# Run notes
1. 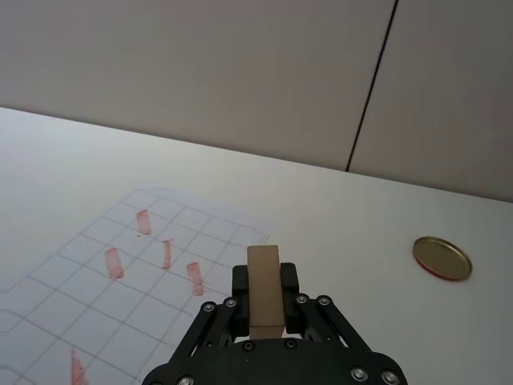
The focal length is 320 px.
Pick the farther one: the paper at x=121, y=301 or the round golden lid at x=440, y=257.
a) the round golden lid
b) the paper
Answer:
a) the round golden lid
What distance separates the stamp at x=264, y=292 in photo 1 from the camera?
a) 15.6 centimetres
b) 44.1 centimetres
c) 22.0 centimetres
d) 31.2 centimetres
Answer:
a) 15.6 centimetres
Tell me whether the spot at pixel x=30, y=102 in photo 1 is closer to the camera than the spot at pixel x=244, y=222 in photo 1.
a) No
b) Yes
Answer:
a) No
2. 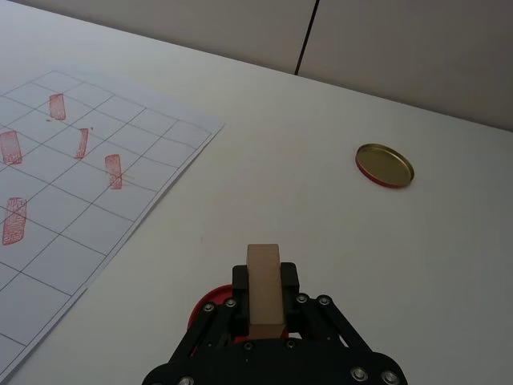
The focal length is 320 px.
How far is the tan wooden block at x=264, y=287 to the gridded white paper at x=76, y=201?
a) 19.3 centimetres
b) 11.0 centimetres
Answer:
a) 19.3 centimetres
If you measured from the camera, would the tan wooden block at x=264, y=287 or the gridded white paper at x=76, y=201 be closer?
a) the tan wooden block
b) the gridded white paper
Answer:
a) the tan wooden block
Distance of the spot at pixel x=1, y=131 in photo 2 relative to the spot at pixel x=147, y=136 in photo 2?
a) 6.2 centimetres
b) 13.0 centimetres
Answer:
b) 13.0 centimetres
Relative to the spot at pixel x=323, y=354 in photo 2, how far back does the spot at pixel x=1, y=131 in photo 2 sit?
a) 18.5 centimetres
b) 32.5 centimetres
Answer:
a) 18.5 centimetres
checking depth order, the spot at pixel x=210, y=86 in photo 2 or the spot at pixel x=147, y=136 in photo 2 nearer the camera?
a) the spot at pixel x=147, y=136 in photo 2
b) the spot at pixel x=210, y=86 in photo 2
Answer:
a) the spot at pixel x=147, y=136 in photo 2
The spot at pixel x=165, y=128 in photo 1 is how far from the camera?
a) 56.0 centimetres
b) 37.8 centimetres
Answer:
a) 56.0 centimetres
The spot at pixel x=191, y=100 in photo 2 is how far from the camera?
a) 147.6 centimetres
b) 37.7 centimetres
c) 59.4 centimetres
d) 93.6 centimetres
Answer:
b) 37.7 centimetres
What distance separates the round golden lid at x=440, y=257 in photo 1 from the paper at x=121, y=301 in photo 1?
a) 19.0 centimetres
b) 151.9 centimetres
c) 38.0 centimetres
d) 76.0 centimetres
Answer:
c) 38.0 centimetres
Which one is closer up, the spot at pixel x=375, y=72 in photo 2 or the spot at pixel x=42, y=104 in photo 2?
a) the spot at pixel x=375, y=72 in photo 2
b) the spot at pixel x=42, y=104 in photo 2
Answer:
b) the spot at pixel x=42, y=104 in photo 2
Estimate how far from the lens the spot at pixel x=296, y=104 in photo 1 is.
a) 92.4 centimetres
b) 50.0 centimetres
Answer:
b) 50.0 centimetres
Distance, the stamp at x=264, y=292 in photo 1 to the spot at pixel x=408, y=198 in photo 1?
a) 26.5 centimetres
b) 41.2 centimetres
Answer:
b) 41.2 centimetres
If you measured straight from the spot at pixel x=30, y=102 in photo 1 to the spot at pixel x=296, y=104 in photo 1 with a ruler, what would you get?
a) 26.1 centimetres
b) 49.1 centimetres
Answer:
b) 49.1 centimetres
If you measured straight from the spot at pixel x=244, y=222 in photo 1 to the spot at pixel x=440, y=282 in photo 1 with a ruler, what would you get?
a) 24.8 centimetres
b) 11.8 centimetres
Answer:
a) 24.8 centimetres
